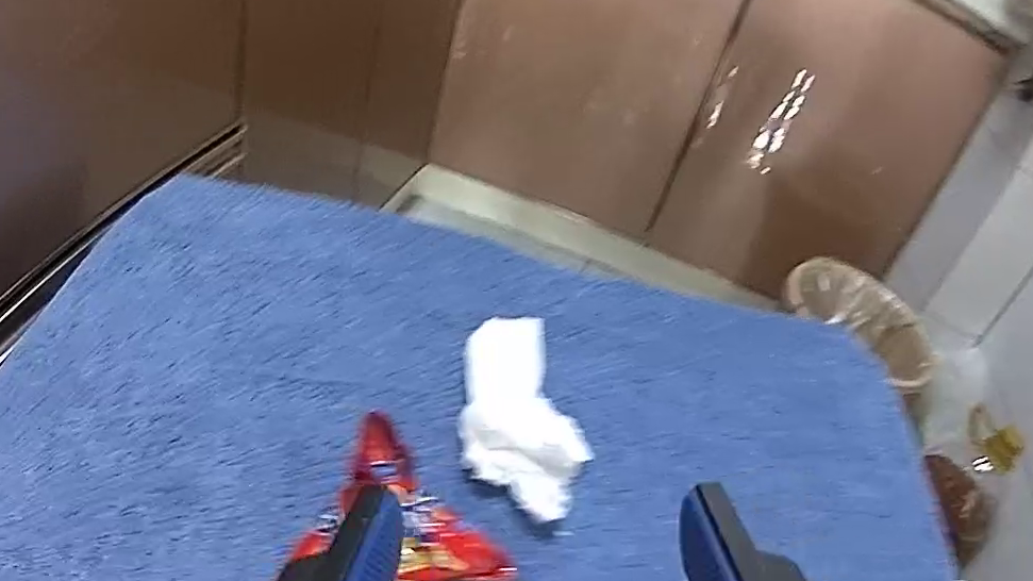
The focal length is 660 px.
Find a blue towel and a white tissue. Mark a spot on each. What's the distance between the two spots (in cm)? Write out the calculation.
Blue towel: pixel (128, 481), depth ≈ 25.3 cm
White tissue: pixel (525, 447), depth ≈ 30.9 cm
Offset across the image ≈ 18.4 cm
Depth offset = 30.9 - 25.3 = 5.6 cm
Distance = sqrt(offset across the image^2 + depth offset^2) = sqrt(18.4^2 + 5.6^2) = 19.2 cm
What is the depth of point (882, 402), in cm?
45.3
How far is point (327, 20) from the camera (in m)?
0.646
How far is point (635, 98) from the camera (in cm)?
106.9
